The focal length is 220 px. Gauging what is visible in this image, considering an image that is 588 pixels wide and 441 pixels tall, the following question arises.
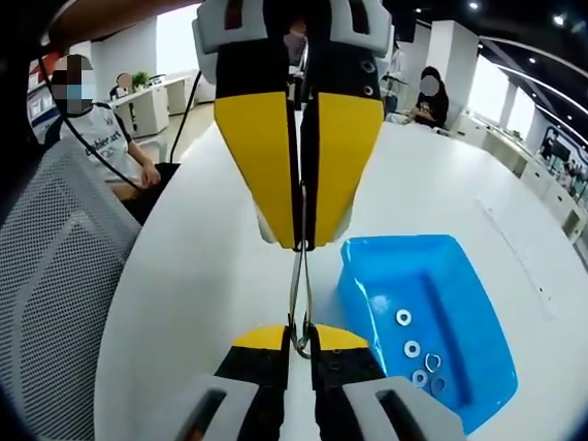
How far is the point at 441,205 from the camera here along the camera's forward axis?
0.999 feet

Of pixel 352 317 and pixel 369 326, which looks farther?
pixel 352 317

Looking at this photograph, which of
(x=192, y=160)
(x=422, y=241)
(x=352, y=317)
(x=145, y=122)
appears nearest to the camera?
(x=352, y=317)

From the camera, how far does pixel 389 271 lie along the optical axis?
187 millimetres

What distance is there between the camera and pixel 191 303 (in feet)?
0.55

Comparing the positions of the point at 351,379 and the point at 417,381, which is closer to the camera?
the point at 351,379

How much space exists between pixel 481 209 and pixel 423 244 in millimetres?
289

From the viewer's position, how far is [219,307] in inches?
6.58

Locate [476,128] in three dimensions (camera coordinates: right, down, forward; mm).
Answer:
(2465, -1297, 2004)

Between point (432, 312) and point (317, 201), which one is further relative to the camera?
point (432, 312)

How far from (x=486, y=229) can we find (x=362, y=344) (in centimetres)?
35.6

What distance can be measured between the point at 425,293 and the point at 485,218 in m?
0.26

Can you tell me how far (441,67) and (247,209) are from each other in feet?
14.50

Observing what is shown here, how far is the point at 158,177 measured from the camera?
27.00 inches

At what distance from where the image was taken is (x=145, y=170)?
0.67 metres

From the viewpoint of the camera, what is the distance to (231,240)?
22.5 centimetres

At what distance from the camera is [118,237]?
200 mm

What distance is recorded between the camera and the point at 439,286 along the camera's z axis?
17.7 cm

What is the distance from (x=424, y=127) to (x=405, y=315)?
2.04 metres

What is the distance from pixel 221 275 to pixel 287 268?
2.48 inches

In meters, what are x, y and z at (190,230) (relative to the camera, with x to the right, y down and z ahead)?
(-0.119, 0.011, 0.230)

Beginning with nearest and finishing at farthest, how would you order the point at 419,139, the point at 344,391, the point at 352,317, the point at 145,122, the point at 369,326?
the point at 344,391
the point at 369,326
the point at 352,317
the point at 419,139
the point at 145,122

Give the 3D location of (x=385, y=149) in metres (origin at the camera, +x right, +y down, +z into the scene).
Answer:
(0.208, -0.165, 0.452)
